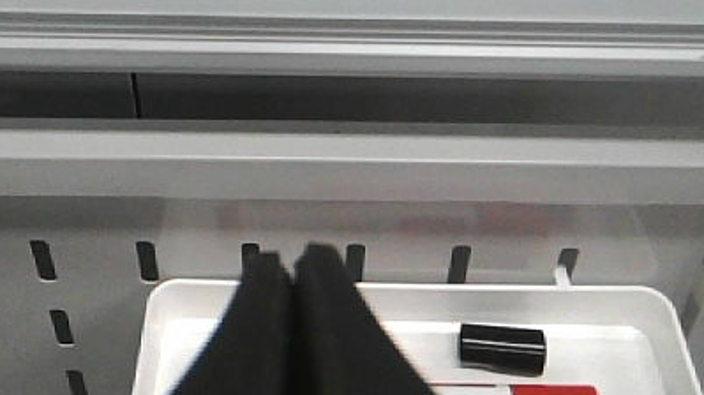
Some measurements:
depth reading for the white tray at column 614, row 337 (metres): 0.34
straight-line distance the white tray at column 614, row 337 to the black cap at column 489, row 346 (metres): 0.05
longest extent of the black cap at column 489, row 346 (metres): 0.03
